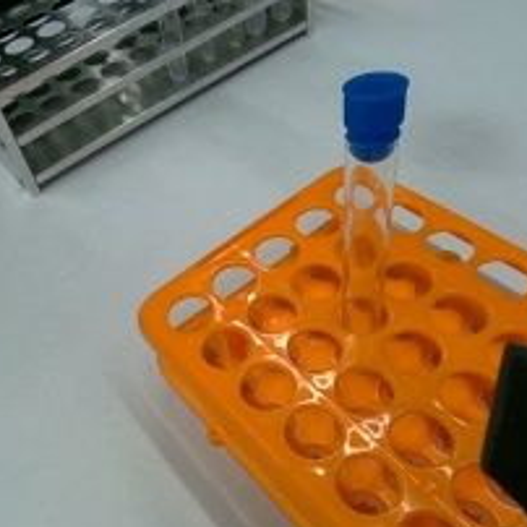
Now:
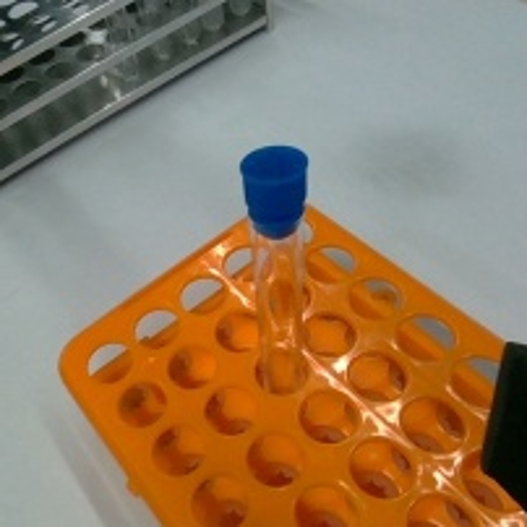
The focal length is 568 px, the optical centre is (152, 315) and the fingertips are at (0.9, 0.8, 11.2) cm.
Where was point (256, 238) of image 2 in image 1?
[351, 165]
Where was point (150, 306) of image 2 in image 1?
[227, 262]
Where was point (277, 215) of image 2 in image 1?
[376, 134]
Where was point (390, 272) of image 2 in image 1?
[460, 225]
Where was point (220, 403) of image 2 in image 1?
[303, 346]
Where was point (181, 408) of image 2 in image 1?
[266, 350]
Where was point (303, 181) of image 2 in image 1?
[405, 97]
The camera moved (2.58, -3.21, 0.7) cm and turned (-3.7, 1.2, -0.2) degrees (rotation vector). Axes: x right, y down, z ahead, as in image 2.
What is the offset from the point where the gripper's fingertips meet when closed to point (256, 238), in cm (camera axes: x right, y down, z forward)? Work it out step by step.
Match in image 1: (351, 165)
Lens distortion: small
With the camera's turn undone = (351, 165) rotated by (3.7, -1.2, 0.2) degrees = (342, 127)
Shift in y = 127 − 238 = -111 px
Pixels from centre = 127 − 315 = -188 px
Depth = (focal length × move down − pixels from centre × move ahead) / shift = (568 × (-3.21) − (-188) × 0.7) / (-111) = (-1823.28 − (-131.6)) / (-111) = -1691.68 / (-111) = 15.2 cm
Right of the camera = (x − centre x) × depth / focal length = (256 − 152) × 15.2 / 568 = 2.8 cm
Down from the camera = (y − centre y) × depth / focal length = (238 − 315) × 15.2 / 568 = -2.1 cm
From the fingertips = (right, down, depth) − fingertips = (2.8, -2.1, 15.2) − (0.9, 0.8, 11.2) = (1.9, -2.9, 4.0) cm
If I closed now, would that point be between the fingertips? no
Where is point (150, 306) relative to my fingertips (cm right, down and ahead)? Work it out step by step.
Match in image 1: (227, 262)
Lens distortion: small
With the camera's turn undone = (227, 262) rotated by (3.7, -1.2, 0.2) degrees = (216, 225)
Shift in y = 225 − 306 = -81 px
Pixels from centre = 225 − 315 = -90 px
Depth = (focal length × move down − pixels from centre × move ahead) / shift = (568 × (-3.21) − (-90) × 0.7) / (-81) = (-1823.28 − (-63)) / (-81) = -1760.28 / (-81) = 21.7 cm
Right of the camera = (x − centre x) × depth / focal length = (150 − 152) × 21.7 / 568 = -0.1 cm
Down from the camera = (y − centre y) × depth / focal length = (306 − 315) × 21.7 / 568 = -0.3 cm
From the fingertips = (right, down, depth) − fingertips = (-0.1, -0.3, 21.7) − (0.9, 0.8, 11.2) = (-1.0, -1.1, 10.5) cm
If I closed now, would that point be between the fingertips? no
